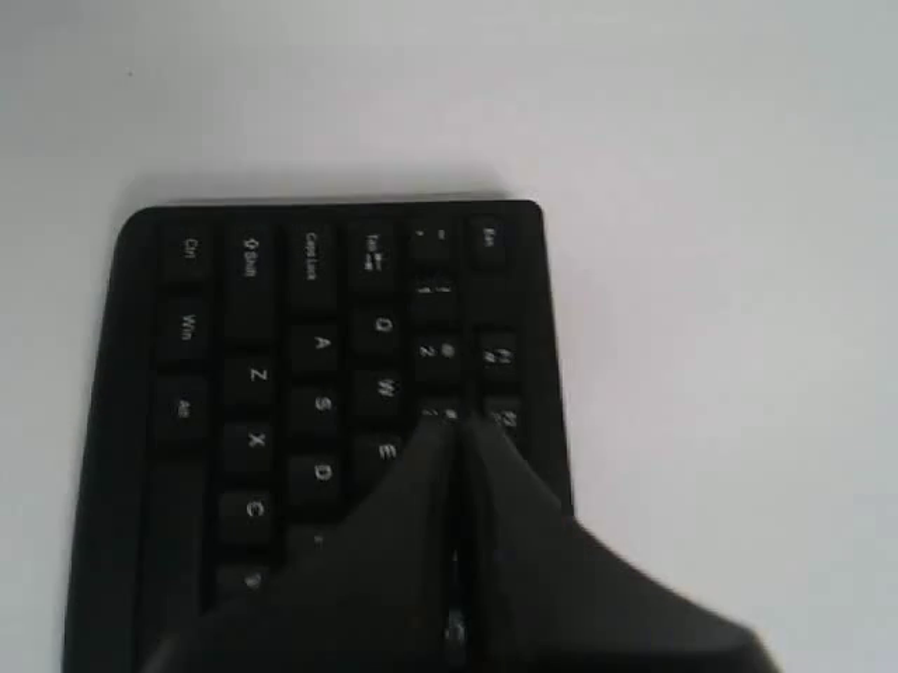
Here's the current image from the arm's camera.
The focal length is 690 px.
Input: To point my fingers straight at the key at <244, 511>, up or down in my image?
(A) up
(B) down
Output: B
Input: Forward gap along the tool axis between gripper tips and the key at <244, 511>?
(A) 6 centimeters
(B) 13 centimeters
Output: A
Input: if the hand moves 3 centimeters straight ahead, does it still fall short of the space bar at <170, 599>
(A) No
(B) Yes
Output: B
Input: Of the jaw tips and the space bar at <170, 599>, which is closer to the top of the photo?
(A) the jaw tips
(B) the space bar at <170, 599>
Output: A
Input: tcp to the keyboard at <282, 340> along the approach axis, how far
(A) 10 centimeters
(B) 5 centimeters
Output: A
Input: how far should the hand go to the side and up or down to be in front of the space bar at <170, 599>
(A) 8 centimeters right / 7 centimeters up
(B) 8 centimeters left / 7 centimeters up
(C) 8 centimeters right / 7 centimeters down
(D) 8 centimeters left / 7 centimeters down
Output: D
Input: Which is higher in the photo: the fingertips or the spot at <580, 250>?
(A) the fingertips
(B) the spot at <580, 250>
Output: B
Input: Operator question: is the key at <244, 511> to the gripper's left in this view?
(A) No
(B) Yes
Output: B
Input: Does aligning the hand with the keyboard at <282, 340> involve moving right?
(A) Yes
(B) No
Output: B
